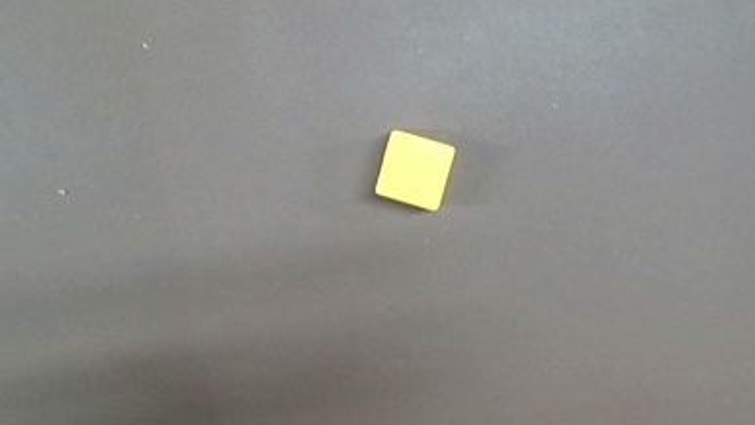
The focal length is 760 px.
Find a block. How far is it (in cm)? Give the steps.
Location: (413, 171)
Edges: (405, 205), (424, 135)
Apparent size = √((424 − 405)² + (205 − 135)²) = 73 px
Physical size ≈ 5.6 cm
Distance = focal length × physical size / apparent size = 760 × 5.6 / 73 = 58.3 cm
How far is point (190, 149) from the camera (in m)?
0.613
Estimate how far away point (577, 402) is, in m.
0.669
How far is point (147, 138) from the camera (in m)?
0.610
